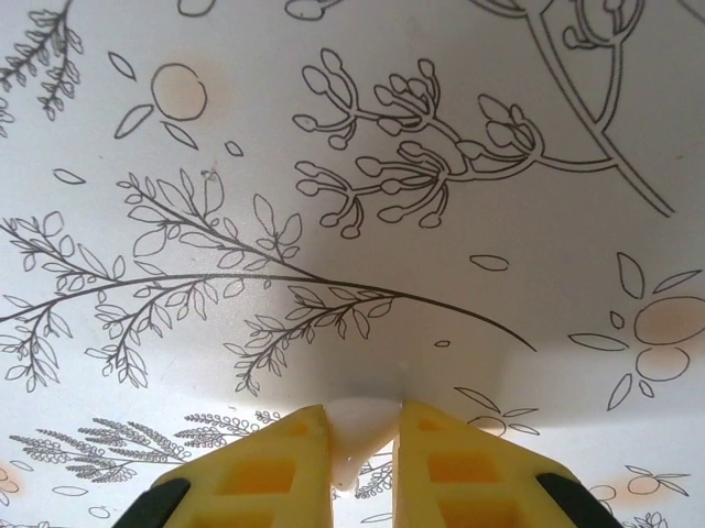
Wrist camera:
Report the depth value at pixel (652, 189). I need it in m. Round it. 0.07 meters
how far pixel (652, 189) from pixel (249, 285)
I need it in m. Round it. 0.07 meters
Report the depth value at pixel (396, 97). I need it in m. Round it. 0.06 meters
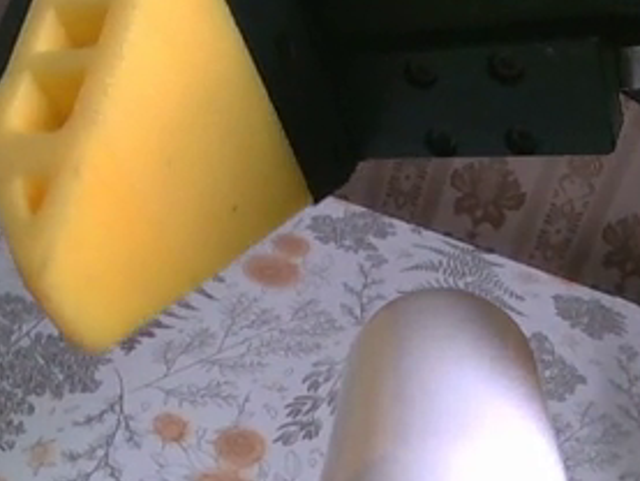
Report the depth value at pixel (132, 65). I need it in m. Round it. 0.12 meters
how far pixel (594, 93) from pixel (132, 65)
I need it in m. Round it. 0.08 meters
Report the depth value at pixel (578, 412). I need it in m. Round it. 0.58 meters
